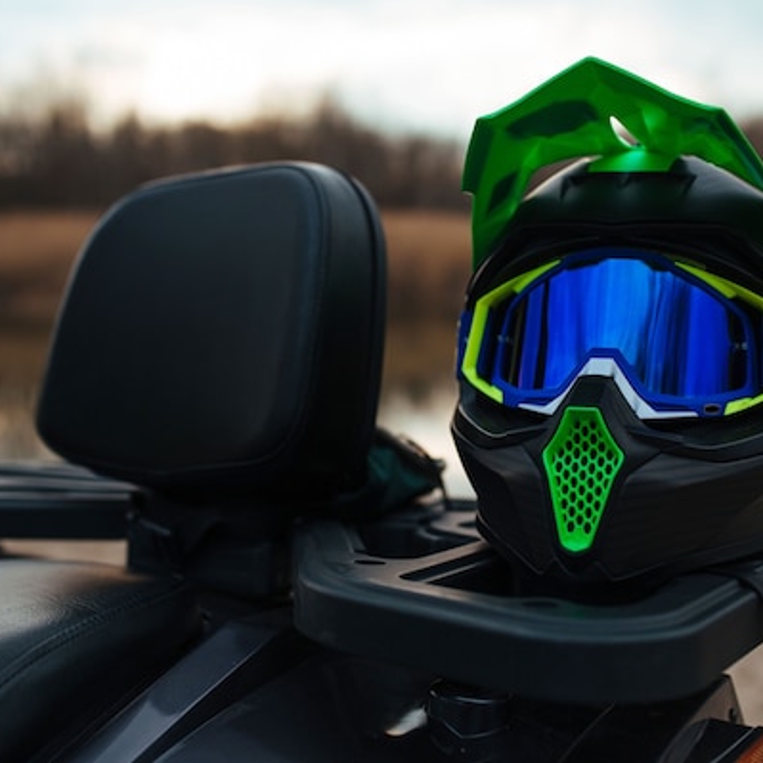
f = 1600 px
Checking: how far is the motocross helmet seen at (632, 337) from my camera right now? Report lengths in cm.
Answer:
Estimated at 94.0 cm.
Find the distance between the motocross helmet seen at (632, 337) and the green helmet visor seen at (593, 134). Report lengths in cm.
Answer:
Just about 13.3 cm.
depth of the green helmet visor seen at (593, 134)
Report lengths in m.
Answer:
About 0.982 m from the camera.
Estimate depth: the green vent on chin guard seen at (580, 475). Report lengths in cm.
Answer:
The depth is 91.0 cm.
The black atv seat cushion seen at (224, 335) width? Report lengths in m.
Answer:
0.278 m or so.
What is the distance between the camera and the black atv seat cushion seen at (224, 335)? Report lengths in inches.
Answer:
Maybe 44.7 in.
